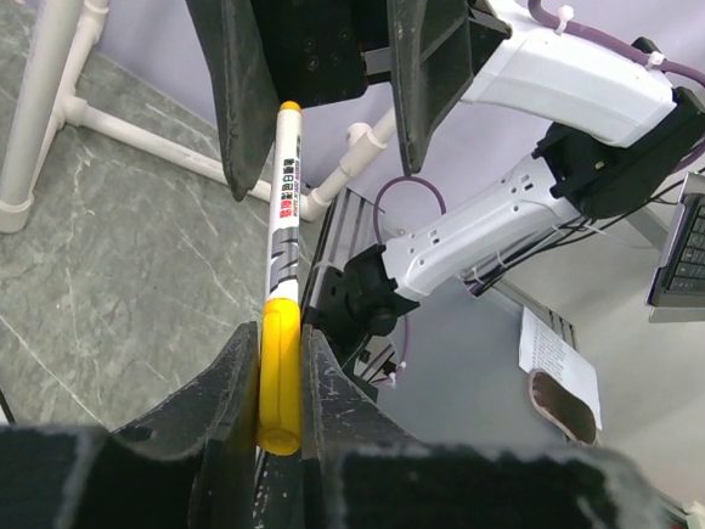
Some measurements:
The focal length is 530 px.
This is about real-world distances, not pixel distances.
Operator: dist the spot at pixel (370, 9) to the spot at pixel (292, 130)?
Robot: Just about 5.9cm.
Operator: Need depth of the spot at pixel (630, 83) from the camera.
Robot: 39.3cm or so.
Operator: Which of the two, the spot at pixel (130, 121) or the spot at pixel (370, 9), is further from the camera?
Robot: The spot at pixel (130, 121), by depth.
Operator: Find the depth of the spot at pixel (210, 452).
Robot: The depth is 6.9cm.
